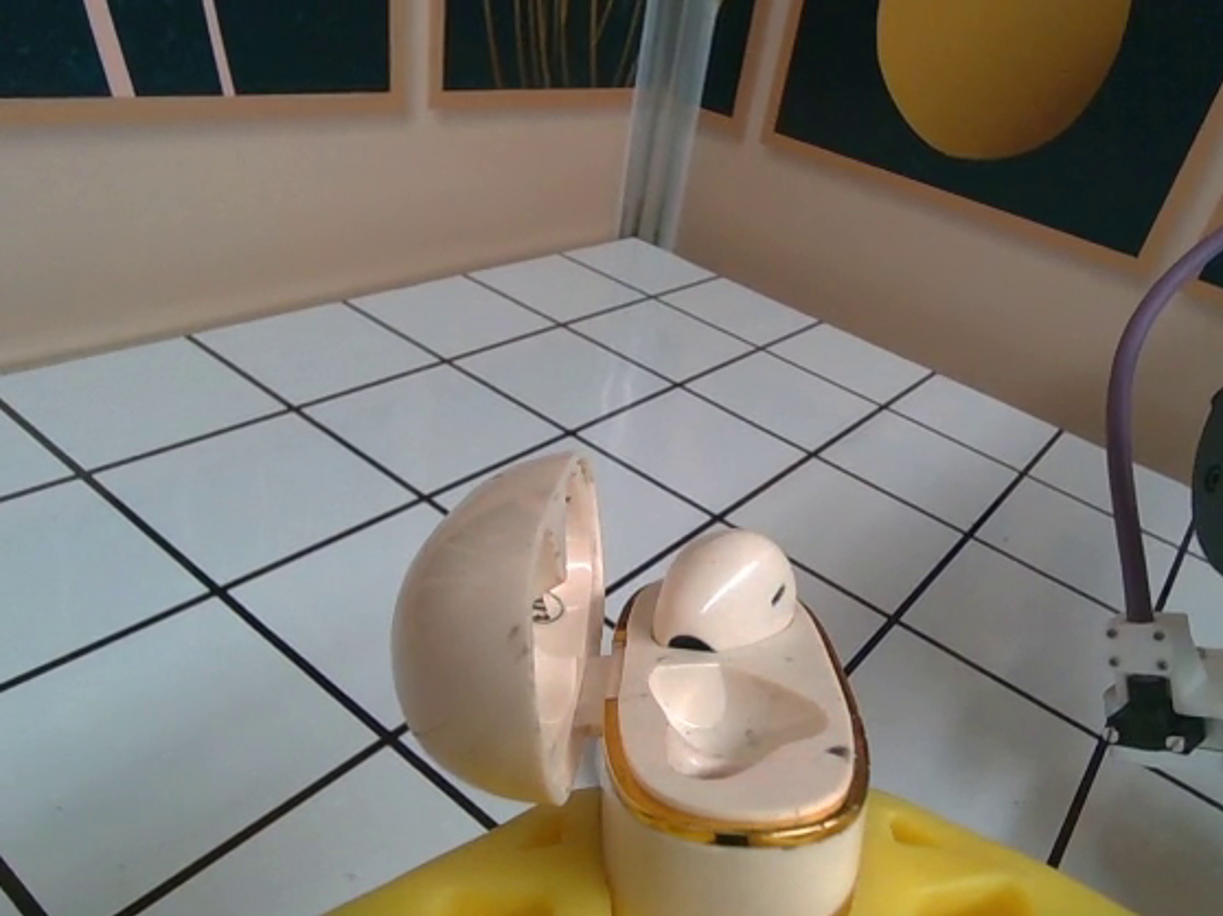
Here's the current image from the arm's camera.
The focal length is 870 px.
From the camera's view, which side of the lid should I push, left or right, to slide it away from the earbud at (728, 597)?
Right

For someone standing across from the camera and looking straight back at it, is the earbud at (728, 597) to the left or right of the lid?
Left

